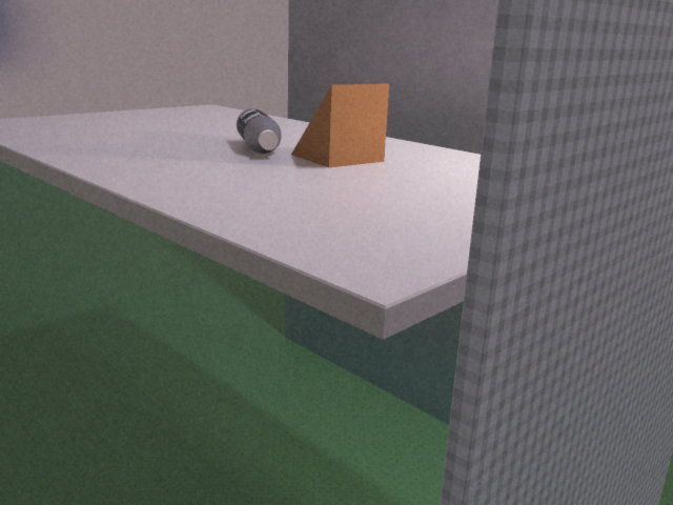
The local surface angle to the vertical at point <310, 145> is 0°.
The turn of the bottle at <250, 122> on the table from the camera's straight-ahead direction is 17°.
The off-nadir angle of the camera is 70°.
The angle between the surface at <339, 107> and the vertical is 0°.
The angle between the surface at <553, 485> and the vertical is 0°.
